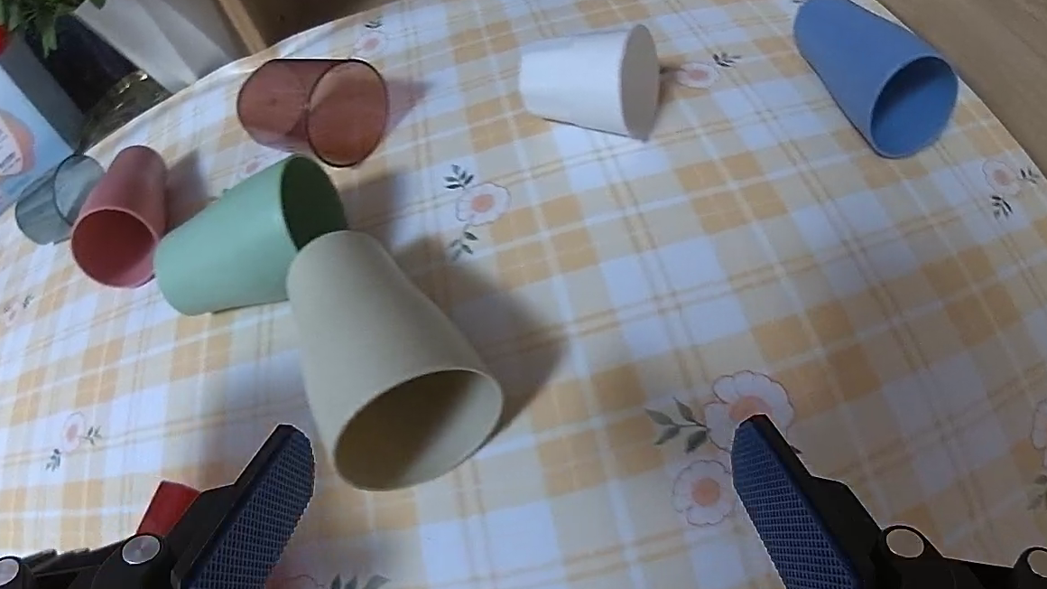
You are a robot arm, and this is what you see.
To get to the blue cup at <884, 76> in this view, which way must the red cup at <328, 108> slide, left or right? Right
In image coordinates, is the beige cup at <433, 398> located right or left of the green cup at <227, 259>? Right
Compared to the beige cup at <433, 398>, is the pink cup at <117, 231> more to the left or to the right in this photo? Left
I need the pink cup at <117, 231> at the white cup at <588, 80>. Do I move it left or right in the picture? Right
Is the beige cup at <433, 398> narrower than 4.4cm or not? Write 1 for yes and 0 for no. 0
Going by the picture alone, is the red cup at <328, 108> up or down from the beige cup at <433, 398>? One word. Up
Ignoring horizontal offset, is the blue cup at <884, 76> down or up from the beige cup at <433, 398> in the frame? Up
